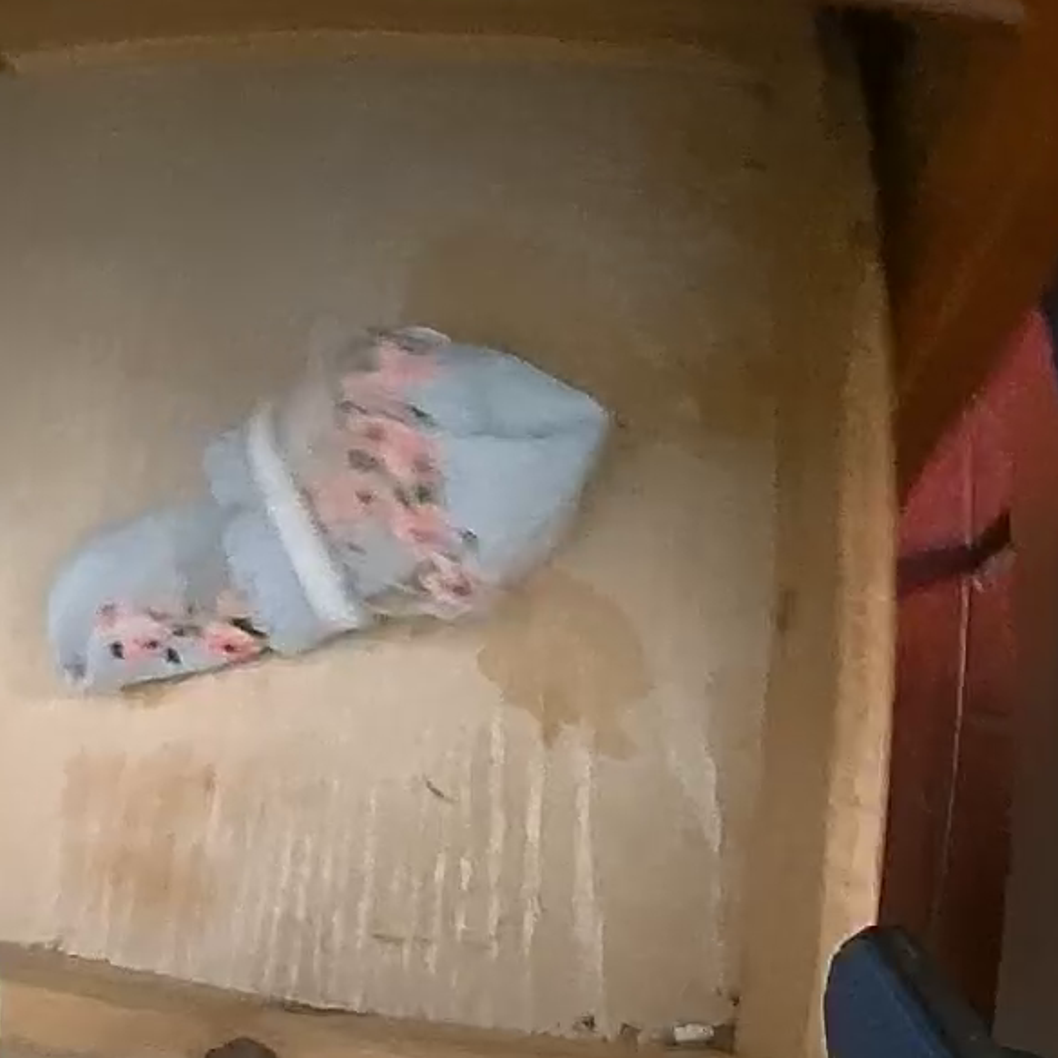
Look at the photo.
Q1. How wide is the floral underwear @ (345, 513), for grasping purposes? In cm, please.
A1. 5.7 cm or so.

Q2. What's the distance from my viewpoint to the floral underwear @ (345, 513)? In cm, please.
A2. 23.6 cm from the camera.

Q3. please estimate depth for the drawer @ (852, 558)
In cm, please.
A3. The camera is 19.6 cm from the drawer @ (852, 558).

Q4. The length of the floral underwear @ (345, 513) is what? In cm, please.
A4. Roughly 12.0 cm.

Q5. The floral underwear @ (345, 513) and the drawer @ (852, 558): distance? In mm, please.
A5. About 105 mm, straight-line.

